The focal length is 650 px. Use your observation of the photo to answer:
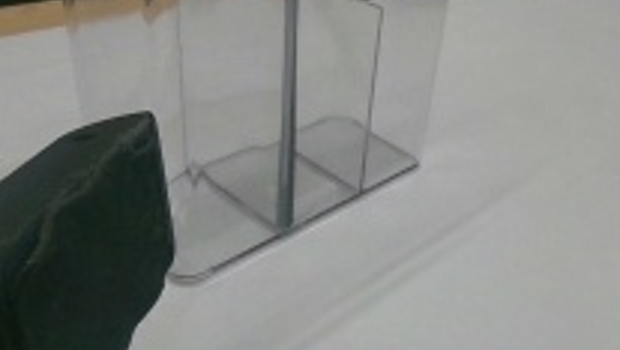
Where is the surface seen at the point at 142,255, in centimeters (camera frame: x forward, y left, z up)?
(8.9, 2.1, -1.1)

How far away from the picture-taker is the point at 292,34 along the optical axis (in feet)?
0.665

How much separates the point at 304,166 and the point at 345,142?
2.1 centimetres

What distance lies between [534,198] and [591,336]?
0.083 metres

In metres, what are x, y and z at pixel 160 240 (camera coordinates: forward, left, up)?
(0.093, 0.020, -0.009)

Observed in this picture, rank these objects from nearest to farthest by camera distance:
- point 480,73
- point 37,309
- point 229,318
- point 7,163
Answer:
point 37,309
point 229,318
point 7,163
point 480,73

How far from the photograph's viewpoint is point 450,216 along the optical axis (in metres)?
0.262

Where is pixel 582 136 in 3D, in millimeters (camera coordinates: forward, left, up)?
(327, -144, 21)

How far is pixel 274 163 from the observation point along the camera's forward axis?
0.223 meters

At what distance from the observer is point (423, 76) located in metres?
0.262

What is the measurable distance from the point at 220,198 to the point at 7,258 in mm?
149

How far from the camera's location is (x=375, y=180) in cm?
27.3

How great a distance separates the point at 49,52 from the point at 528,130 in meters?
0.261

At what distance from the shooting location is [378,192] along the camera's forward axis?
0.905 feet

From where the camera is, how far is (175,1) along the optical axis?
17.4 cm

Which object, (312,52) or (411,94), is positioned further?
(411,94)

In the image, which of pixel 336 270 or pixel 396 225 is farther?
pixel 396 225

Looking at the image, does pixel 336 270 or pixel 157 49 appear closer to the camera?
pixel 157 49

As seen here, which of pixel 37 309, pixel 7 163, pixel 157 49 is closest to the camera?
pixel 37 309

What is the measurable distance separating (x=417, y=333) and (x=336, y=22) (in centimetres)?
10.4

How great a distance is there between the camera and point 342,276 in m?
0.230

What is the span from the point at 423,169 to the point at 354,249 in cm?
6.8

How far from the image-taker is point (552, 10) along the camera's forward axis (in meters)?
0.513
